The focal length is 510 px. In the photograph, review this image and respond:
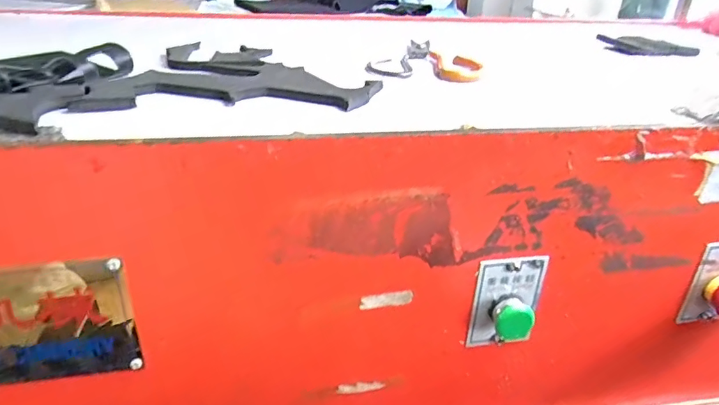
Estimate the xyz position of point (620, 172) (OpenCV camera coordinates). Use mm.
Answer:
(197, -23, 381)

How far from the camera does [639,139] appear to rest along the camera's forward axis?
1.221 feet

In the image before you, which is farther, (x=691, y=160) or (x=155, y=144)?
(x=691, y=160)

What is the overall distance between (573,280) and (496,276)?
0.240ft

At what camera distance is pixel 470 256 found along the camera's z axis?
40.1 centimetres

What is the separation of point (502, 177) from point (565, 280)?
0.12 metres

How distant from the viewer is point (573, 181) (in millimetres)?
382

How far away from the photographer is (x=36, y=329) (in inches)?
14.00

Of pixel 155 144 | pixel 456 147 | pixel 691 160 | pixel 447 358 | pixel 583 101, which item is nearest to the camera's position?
pixel 155 144

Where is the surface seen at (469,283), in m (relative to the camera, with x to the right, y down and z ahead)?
(0.090, 0.066, 0.414)

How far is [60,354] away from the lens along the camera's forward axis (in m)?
0.37

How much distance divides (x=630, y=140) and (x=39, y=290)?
432 mm

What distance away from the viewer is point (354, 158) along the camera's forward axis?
13.49 inches

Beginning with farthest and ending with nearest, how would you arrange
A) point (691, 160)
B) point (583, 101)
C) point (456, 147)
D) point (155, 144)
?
point (583, 101) → point (691, 160) → point (456, 147) → point (155, 144)

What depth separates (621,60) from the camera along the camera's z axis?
625mm

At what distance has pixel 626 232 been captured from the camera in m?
0.41

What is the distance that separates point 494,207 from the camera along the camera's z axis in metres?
0.39

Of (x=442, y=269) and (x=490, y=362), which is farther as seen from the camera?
(x=490, y=362)

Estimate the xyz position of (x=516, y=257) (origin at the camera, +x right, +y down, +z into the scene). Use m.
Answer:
(0.128, 0.045, 0.409)

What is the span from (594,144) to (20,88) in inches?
17.06

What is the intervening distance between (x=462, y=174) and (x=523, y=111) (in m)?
0.43

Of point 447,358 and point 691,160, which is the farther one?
point 447,358

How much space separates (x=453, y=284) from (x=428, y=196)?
8.8 cm
